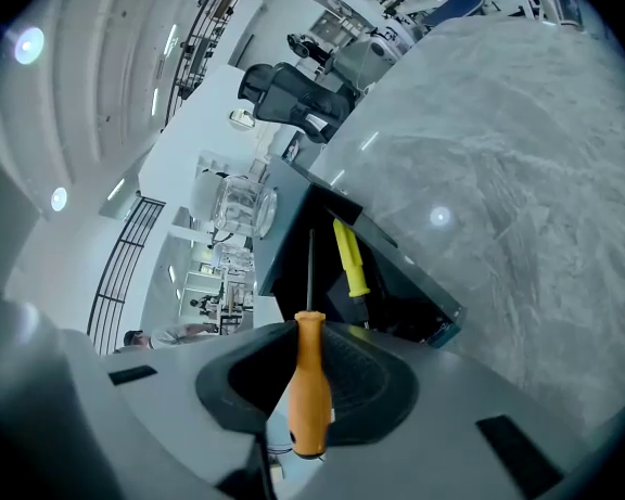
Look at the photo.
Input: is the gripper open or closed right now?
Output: It's closed on the handle of a screwdriver.
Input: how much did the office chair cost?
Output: I can't tell the chair's price from a photo.
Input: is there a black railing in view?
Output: Yes, there is.
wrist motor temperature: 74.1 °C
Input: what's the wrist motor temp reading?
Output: 74.1 °C
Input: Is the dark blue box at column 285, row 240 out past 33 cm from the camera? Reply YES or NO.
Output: NO.
